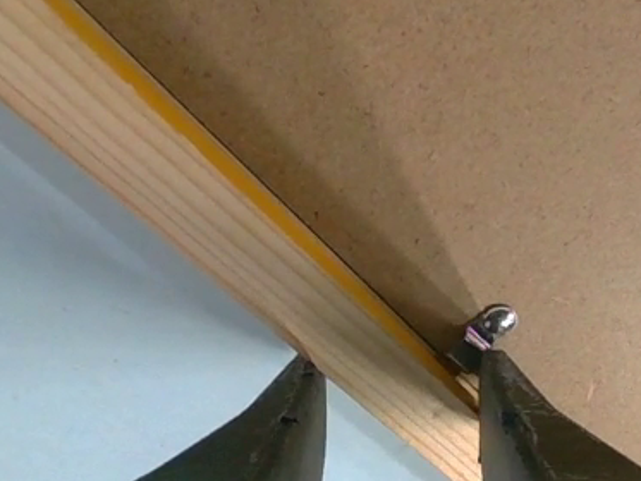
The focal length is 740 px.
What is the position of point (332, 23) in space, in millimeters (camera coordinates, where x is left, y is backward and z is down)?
(-2, -114, -33)

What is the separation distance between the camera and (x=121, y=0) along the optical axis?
4.45 inches

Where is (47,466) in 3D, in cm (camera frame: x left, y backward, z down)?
(6.0, -16.9, 5.0)

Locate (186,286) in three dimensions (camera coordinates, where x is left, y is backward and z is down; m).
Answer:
(0.025, -0.147, 0.009)

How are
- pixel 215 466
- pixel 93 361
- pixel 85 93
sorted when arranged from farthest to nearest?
pixel 93 361, pixel 85 93, pixel 215 466

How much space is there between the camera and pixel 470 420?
0.482 ft

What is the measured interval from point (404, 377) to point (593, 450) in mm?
55

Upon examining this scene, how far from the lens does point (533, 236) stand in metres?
0.134

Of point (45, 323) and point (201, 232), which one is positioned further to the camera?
point (45, 323)

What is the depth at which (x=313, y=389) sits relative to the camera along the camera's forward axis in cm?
12.4

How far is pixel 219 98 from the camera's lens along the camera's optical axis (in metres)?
0.121

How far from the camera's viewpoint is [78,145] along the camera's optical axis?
0.114 meters

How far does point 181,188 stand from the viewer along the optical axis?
11.8cm

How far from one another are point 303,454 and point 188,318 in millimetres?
51

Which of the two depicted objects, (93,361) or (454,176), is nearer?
(454,176)

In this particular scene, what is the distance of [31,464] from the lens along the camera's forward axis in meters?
0.169

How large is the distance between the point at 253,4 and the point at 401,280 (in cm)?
5.6

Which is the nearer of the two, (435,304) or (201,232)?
(201,232)

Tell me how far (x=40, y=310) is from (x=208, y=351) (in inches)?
1.28

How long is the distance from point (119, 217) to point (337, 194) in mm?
40

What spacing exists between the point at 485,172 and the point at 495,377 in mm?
36

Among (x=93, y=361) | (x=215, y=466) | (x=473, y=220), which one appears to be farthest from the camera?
(x=93, y=361)

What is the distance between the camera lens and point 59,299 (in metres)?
0.148
